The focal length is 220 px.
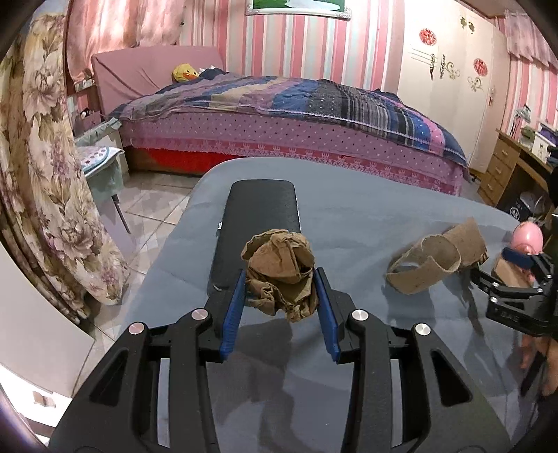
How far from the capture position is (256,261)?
0.351 ft

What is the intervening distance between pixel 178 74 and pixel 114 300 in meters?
1.974

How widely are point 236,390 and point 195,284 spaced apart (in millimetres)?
99

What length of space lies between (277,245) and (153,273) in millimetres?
151

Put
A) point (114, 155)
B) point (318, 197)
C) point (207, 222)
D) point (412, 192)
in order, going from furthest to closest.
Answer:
point (114, 155), point (412, 192), point (318, 197), point (207, 222)

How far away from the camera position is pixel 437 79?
4.596 ft

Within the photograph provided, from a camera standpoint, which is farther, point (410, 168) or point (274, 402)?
point (410, 168)

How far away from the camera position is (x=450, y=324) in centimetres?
14.4

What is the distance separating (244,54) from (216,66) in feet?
1.375

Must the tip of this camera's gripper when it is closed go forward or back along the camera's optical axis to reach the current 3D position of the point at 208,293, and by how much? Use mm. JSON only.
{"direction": "forward", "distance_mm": 40}

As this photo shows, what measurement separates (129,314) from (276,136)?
3.071 ft

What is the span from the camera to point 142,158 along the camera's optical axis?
1.208 metres

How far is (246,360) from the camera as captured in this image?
0.126 m

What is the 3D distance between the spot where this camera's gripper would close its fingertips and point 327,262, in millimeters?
83

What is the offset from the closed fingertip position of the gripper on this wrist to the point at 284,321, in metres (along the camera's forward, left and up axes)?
(0.019, -0.005, -0.040)

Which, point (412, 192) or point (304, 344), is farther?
point (412, 192)

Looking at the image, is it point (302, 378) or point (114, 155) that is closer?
point (302, 378)

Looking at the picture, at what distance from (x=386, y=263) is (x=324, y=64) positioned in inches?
111.77

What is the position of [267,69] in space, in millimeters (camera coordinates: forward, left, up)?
(2315, 145, 2009)

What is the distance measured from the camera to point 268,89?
40.92 inches

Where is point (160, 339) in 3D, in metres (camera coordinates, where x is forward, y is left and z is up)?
(0.062, 0.044, -0.044)

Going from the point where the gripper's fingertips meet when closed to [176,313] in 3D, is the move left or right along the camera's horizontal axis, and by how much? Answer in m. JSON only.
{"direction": "left", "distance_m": 0.085}

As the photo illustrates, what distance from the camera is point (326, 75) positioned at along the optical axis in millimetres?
2228

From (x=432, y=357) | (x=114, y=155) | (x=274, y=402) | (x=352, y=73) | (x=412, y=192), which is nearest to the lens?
(x=432, y=357)

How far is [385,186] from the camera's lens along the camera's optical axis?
31.1 centimetres

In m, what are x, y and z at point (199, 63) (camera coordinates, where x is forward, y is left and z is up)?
(1.854, 0.910, 1.811)

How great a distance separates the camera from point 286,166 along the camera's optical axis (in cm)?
32.1
